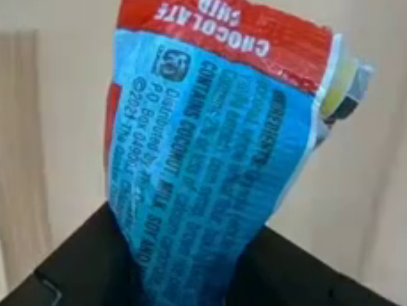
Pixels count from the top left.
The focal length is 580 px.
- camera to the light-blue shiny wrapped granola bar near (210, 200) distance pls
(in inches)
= 3.2
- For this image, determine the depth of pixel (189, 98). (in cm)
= 7.9
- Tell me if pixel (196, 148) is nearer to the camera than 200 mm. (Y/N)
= Y.
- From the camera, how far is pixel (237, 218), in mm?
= 83
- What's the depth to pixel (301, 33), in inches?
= 3.3
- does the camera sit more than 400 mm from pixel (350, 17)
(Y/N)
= N.
